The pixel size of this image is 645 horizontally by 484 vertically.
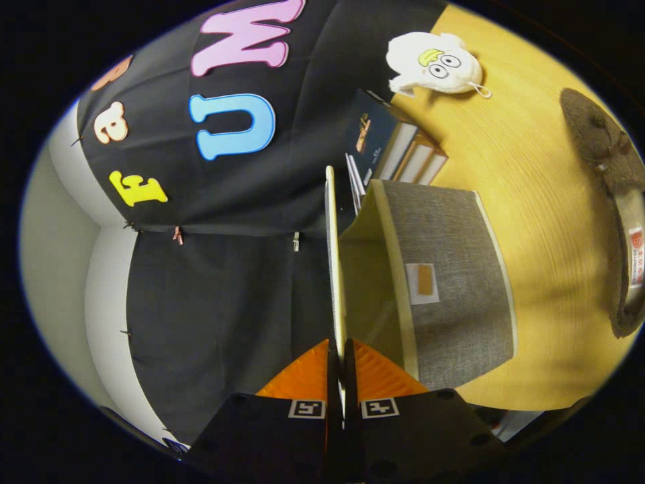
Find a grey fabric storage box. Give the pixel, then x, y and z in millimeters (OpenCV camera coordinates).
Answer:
(455, 275), at (130, 38, 186)

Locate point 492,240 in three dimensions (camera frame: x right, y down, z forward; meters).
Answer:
(0.219, -0.005, 0.224)

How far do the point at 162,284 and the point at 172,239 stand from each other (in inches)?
12.36

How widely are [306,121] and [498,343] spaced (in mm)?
832

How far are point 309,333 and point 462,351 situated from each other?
0.908m

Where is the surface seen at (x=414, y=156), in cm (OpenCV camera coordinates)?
(14.7, -16.3, 31.7)

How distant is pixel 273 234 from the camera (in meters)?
1.207

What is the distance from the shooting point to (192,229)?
113.5 cm

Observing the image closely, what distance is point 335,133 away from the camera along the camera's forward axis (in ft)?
2.337

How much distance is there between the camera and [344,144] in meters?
0.757

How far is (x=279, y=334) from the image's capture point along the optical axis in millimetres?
941

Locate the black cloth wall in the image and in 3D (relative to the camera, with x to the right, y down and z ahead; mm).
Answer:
[230, 282], at (-476, 231, 1042)

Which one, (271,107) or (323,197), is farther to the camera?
(323,197)

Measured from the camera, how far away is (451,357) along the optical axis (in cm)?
15.1

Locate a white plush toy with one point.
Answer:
[435, 64]

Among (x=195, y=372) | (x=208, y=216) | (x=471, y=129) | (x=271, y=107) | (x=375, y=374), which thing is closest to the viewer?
(x=375, y=374)

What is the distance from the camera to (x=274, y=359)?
34.15 inches

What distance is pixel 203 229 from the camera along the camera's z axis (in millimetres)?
1140

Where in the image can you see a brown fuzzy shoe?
[621, 202]

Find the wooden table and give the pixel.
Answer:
(539, 195)

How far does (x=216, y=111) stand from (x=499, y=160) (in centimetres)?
80.5

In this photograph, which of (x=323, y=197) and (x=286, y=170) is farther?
(x=323, y=197)
